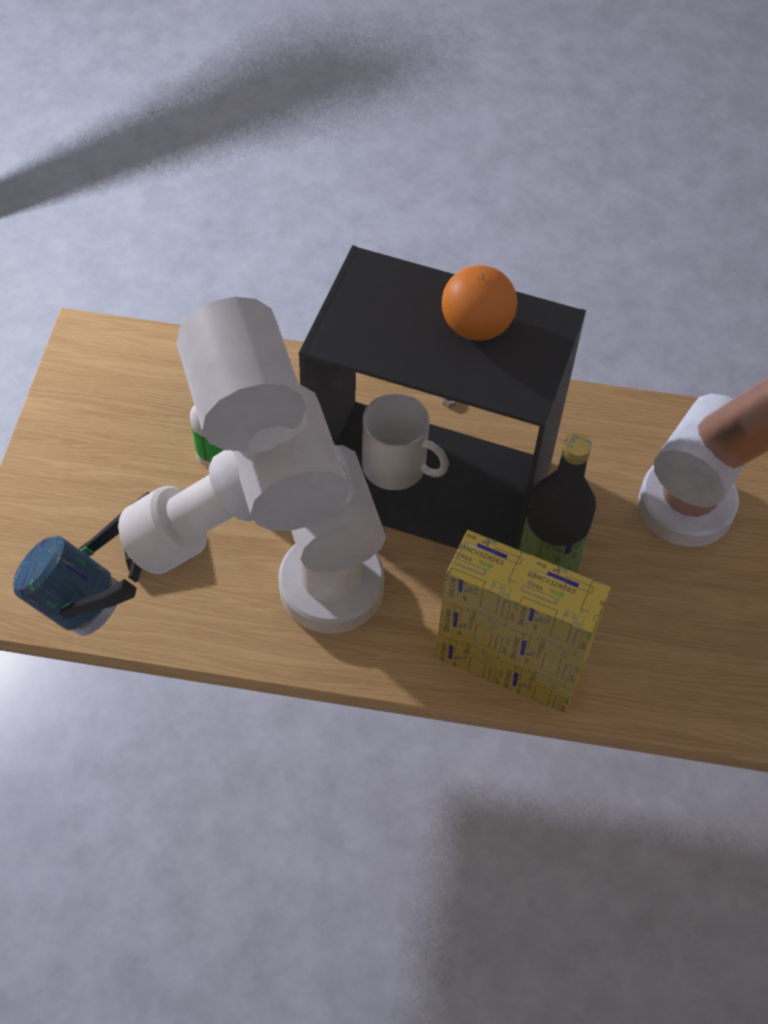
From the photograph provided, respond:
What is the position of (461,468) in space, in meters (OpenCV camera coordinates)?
(0.103, -0.058, 1.773)

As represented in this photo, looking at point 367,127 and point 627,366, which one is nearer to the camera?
point 627,366

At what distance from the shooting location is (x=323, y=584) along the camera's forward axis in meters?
1.594

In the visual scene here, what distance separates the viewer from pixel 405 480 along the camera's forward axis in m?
1.737

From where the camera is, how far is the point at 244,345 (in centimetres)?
122.6

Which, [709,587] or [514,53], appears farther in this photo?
[514,53]

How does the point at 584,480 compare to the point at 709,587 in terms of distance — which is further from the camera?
the point at 709,587

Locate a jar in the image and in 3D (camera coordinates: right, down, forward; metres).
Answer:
(62, 583), at (-0.349, 0.078, 1.443)

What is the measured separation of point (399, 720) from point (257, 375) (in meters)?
1.222

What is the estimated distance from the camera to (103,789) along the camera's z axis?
2.239 m

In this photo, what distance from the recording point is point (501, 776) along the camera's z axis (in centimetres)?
226.8

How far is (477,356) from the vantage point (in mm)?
1488

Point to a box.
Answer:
(518,620)

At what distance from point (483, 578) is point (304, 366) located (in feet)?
1.031

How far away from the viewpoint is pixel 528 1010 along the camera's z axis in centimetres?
206.4

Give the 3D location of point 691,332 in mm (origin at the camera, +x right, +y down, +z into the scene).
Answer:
(650, -379, 2807)

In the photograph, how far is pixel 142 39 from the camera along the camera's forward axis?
10.720ft

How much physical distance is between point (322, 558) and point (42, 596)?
30.9cm

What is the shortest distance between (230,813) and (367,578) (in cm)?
75.2
